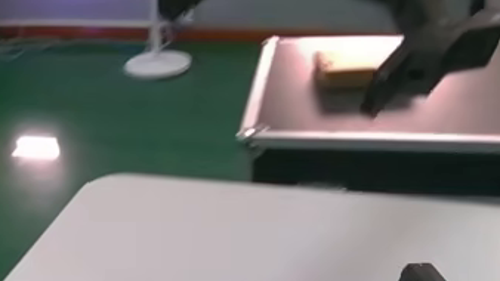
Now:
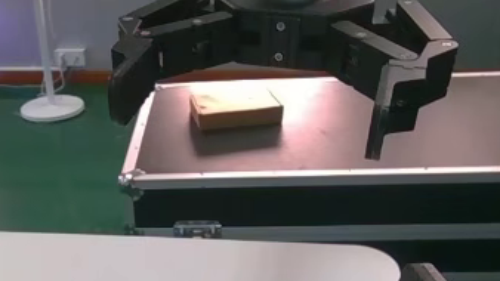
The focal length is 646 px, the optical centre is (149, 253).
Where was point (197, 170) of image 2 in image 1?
[322, 129]
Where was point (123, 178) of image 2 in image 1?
[242, 134]
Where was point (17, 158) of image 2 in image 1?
[120, 115]
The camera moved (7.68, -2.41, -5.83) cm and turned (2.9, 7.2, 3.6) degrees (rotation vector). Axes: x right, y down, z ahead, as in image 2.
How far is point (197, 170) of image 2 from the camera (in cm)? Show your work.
In image 1: (322, 129)
Lens distortion: small
Corrected for the turn = (322, 129) rotated by (-2.9, -7.2, -3.6) degrees = (230, 157)
Parallax in x = 230 − 197 = 33 px
Pixels from centre = 230 − 149 = 81 px
Depth = (focal length × move right − pixels from centre × move ahead) ÷ parallax = (646 × 7.68 − 81 × (-5.83)) ÷ 33 = (4961.28 − (-472.23)) ÷ 33 = 5433.51 ÷ 33 = 164.7 cm
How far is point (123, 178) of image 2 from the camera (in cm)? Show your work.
In image 1: (242, 134)
Lens distortion: small
Corrected for the turn = (242, 134) rotated by (-2.9, -7.2, -3.6) degrees = (153, 166)
Parallax in x = 153 − 123 = 30 px
Pixels from centre = 153 − 149 = 4 px
Depth = (focal length × move right − pixels from centre × move ahead) ÷ parallax = (646 × 7.68 − 4 × (-5.83)) ÷ 30 = (4961.28 − (-23.32)) ÷ 30 = 4984.6 ÷ 30 = 166.2 cm
